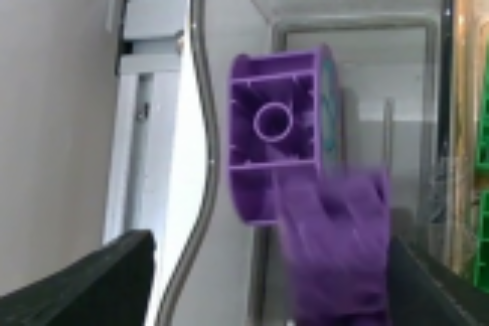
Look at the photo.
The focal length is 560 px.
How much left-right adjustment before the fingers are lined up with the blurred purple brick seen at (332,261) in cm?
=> 1.9 cm to the right
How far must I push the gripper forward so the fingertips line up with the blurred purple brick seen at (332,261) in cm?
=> 0.8 cm
